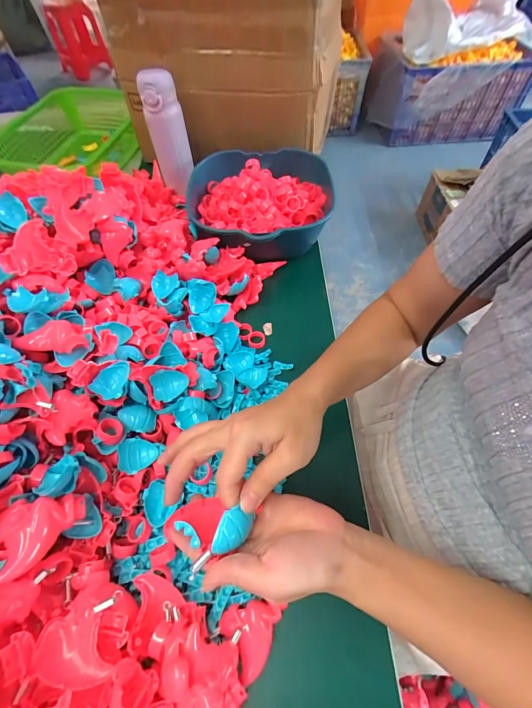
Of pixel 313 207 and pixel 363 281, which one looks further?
pixel 363 281

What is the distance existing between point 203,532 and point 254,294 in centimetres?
36.3

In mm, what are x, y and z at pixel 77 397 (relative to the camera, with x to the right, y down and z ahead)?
(-209, 48, 361)

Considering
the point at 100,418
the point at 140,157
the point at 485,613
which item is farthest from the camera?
the point at 140,157

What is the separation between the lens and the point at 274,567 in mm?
229

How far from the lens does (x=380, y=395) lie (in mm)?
473

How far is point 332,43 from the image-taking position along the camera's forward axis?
0.652 metres

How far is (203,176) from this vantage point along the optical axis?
0.630 meters

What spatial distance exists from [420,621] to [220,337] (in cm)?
38.4

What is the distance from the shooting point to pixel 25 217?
450 mm

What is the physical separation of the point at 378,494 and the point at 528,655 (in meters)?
0.196

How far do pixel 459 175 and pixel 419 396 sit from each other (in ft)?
5.649

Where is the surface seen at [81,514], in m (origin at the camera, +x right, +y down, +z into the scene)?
(-0.176, 0.153, 0.311)

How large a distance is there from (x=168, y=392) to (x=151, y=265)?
0.686 ft

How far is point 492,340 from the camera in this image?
0.905ft

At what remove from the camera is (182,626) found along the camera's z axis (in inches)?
11.06

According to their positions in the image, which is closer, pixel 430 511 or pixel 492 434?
pixel 492 434

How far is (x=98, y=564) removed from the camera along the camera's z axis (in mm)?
313

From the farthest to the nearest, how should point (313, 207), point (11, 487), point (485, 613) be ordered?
point (313, 207) > point (11, 487) > point (485, 613)

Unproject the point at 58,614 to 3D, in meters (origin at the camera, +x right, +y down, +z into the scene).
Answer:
(-0.176, 0.222, 0.276)

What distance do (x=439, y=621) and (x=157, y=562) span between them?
252 mm

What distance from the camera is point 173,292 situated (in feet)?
1.594

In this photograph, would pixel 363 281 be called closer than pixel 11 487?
No
